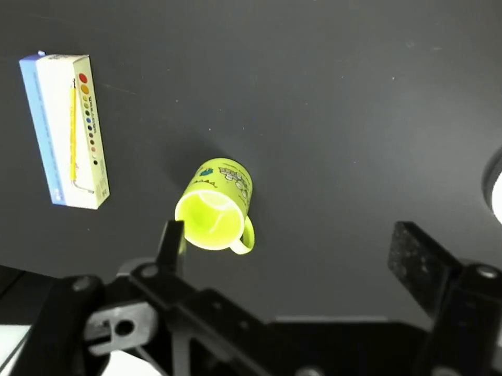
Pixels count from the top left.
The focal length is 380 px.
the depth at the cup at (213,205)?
52.0 centimeters
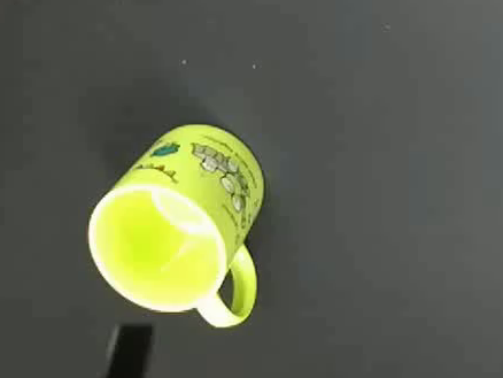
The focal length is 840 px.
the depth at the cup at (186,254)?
53.5 centimeters
